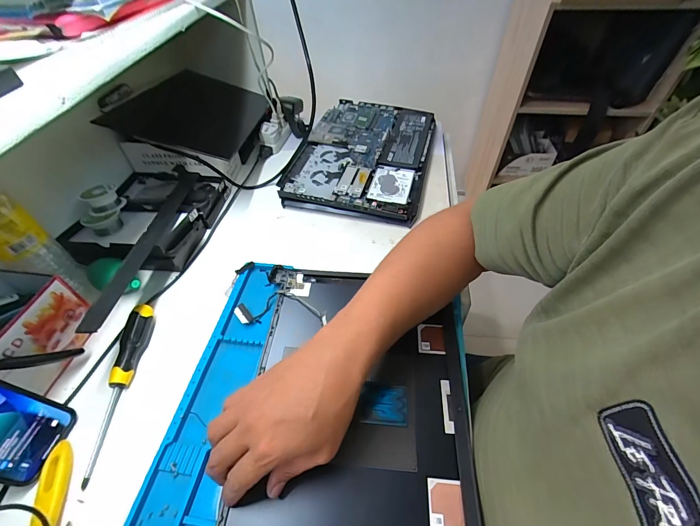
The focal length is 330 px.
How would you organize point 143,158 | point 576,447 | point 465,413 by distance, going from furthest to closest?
point 143,158, point 465,413, point 576,447

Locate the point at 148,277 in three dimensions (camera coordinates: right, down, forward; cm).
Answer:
(-31.7, 2.3, 52.6)

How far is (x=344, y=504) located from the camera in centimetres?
31.3

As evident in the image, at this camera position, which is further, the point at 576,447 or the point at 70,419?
the point at 70,419

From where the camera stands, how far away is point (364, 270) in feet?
1.793

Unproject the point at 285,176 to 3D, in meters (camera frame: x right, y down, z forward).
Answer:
(-0.122, -0.164, 0.635)

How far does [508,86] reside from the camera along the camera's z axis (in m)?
1.122

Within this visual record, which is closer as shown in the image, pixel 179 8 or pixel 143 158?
pixel 179 8

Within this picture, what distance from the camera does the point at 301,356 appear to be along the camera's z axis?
0.302m

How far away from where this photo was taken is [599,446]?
0.213 meters

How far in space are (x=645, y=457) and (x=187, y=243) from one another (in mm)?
540

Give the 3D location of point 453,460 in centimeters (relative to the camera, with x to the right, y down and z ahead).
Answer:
(10.4, 19.9, 33.5)

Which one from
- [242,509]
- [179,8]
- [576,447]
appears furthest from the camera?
[179,8]

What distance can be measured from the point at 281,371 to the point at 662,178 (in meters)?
0.313

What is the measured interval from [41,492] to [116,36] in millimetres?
506

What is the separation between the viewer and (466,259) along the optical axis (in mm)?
366

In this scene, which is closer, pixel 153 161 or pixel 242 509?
pixel 242 509

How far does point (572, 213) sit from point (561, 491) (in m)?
0.211

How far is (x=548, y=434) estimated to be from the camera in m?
0.253

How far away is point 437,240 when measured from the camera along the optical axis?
35.5cm

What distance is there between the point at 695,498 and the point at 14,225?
2.060ft

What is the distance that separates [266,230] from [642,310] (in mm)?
525

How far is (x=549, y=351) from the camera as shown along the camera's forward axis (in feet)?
0.872
